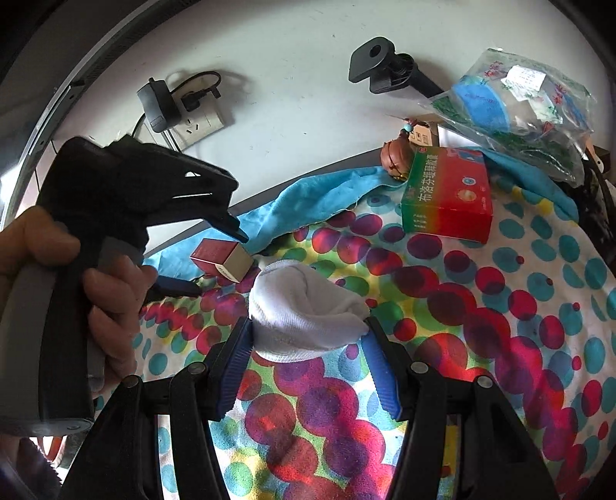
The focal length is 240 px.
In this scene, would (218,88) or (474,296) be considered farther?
(218,88)

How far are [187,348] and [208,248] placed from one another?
97 mm

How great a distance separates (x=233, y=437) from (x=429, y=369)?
4.82 inches

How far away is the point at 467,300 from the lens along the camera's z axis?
0.397ft

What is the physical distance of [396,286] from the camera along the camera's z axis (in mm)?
148

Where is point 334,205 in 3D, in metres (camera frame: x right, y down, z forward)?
(0.028, -0.055, 0.231)

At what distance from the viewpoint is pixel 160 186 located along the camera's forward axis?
111mm

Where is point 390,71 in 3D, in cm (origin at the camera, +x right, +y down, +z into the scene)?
(10.2, -23.3, 20.8)

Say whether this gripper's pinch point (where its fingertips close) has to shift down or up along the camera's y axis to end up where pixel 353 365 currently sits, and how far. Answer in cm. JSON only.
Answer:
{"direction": "down", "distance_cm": 2.3}

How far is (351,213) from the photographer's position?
8.75 inches

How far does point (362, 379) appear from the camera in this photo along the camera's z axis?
0.379 ft

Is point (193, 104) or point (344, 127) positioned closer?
point (193, 104)

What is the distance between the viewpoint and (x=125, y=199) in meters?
0.092

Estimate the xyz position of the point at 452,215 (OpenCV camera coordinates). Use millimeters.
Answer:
(103, -32, 143)

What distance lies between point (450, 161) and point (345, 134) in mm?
181

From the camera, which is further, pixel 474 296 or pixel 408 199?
pixel 408 199

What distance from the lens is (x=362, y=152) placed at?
32.9 cm

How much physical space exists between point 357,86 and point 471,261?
0.277 m

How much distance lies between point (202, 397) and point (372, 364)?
6.9 cm

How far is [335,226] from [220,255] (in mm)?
108

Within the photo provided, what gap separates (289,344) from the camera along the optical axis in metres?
0.096

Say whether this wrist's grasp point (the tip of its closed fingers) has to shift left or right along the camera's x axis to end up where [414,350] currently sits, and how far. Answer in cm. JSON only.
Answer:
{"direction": "right", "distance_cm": 5.9}

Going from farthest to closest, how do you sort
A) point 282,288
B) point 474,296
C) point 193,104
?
point 193,104
point 474,296
point 282,288

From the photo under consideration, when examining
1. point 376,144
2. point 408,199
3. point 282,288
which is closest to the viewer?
point 282,288

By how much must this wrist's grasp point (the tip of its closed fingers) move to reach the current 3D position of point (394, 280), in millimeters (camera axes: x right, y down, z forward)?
(58, -23, 23)

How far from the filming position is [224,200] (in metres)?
0.165

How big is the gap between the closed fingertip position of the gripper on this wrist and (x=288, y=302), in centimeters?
4.0
